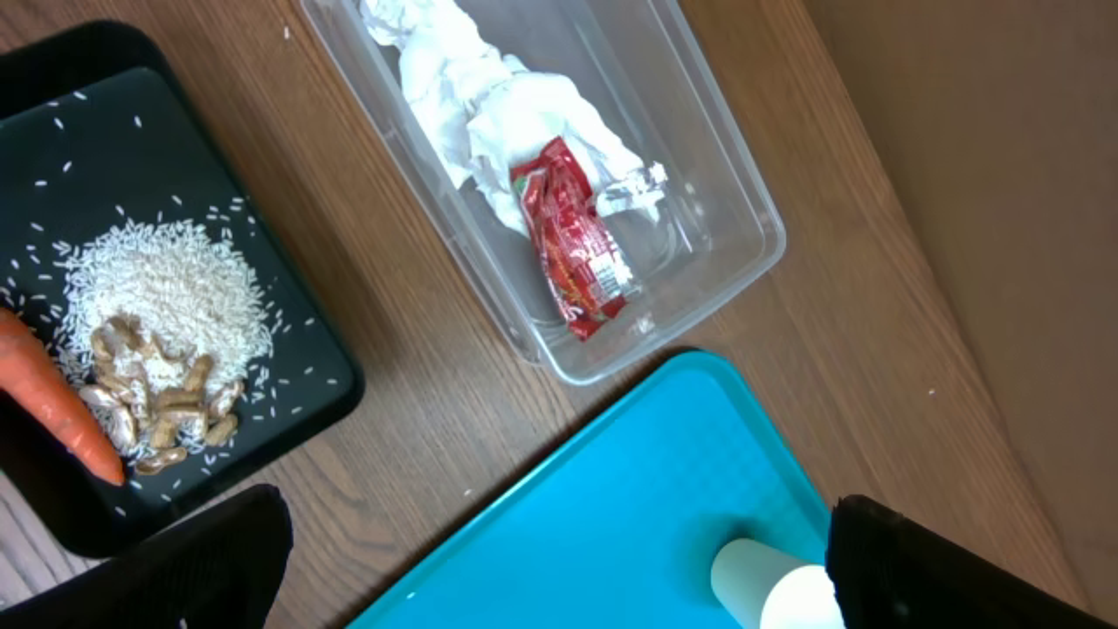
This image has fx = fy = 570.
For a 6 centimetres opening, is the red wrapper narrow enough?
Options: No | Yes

Yes

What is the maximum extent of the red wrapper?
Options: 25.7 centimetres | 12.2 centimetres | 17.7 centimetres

12.2 centimetres

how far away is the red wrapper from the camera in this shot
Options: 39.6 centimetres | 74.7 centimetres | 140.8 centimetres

39.6 centimetres

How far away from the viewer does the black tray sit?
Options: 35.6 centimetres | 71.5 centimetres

35.6 centimetres

